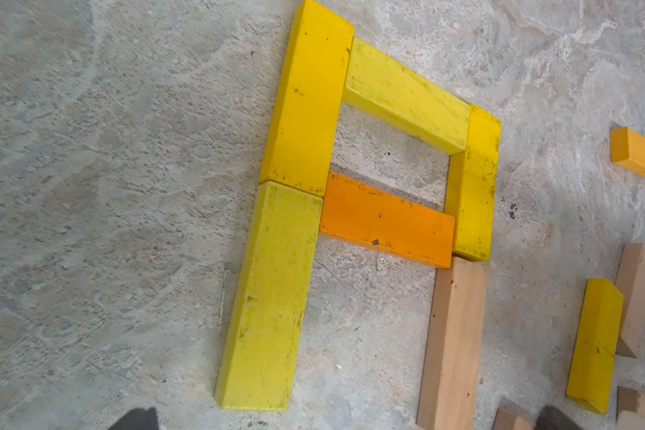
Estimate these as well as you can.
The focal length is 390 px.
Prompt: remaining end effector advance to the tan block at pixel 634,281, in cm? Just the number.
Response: 19.4

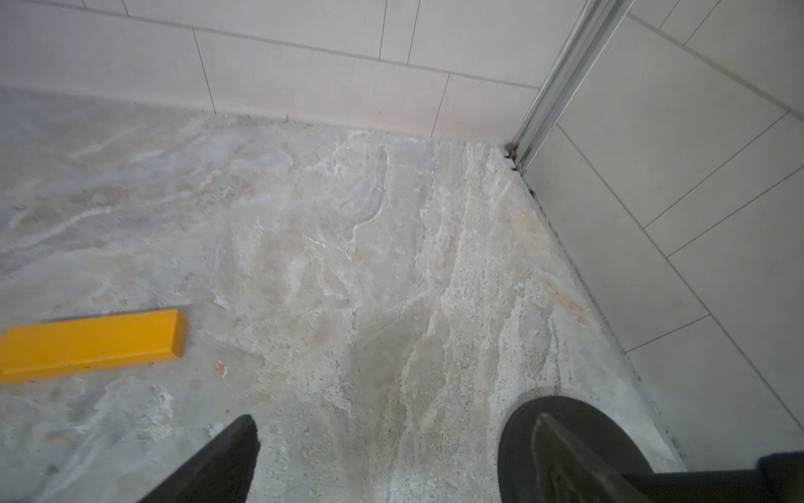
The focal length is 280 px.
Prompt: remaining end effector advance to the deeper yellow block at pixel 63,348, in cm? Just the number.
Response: 7.1

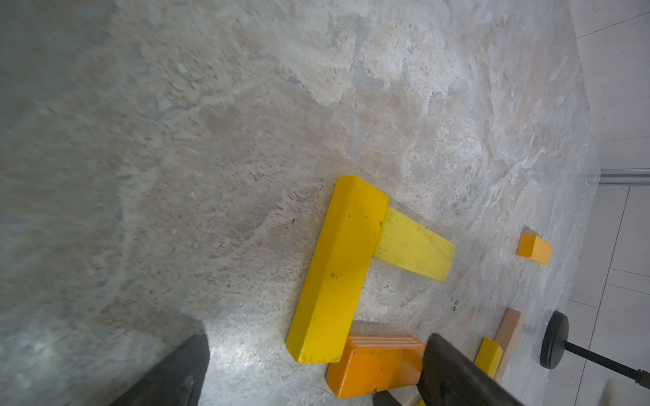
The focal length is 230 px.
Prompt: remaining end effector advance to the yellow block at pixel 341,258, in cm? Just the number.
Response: 2.7

